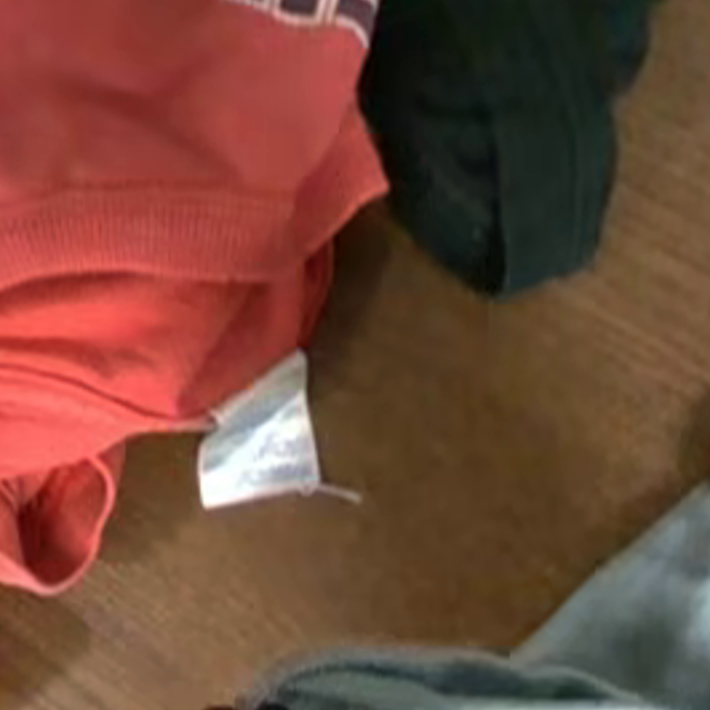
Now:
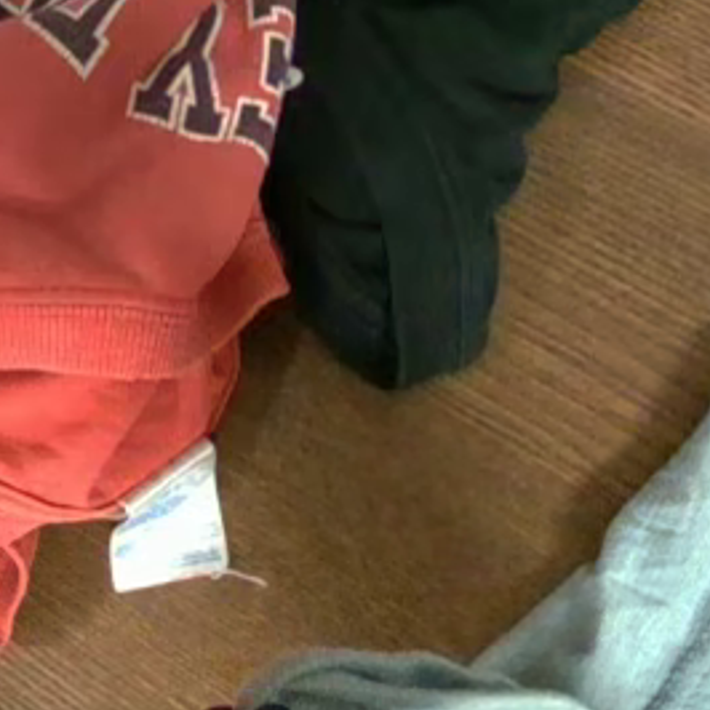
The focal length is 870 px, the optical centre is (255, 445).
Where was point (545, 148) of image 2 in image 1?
[669, 30]
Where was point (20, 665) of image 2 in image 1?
[106, 582]
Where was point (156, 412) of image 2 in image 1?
[248, 317]
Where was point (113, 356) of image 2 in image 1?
[204, 256]
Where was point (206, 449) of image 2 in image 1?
[298, 360]
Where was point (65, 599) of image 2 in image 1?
[153, 514]
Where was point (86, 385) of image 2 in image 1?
[176, 288]
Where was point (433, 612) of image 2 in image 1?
[536, 531]
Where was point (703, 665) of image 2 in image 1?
out of view
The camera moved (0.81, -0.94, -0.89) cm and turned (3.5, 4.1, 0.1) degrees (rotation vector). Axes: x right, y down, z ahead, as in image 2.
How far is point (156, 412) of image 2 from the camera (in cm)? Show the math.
Same point in image 1: (248, 317)
Lens distortion: small
Without the rotation = (248, 317) rotated by (-3.5, -4.1, -0.1) degrees = (186, 371)
Shift in y = 371 - 412 = -41 px
Pixels from centre = 371 - 445 = -74 px
Depth = (focal length × move down - pixels from centre × move ahead) / shift = (870 × (-0.94) - (-74) × (-0.89)) / (-41) = (-817.8 - 65.86) / (-41) = -883.66 / (-41) = 21.6 cm
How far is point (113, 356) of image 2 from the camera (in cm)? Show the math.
Same point in image 1: (204, 256)
Lens distortion: small
Without the rotation = (204, 256) rotated by (-3.5, -4.1, -0.1) degrees = (142, 310)
Shift in y = 310 - 356 = -46 px
Pixels from centre = 310 - 445 = -135 px
Depth = (focal length × move down - pixels from centre × move ahead) / shift = (870 × (-0.94) - (-135) × (-0.89)) / (-46) = (-817.8 - 120.15) / (-46) = -937.95 / (-46) = 20.4 cm
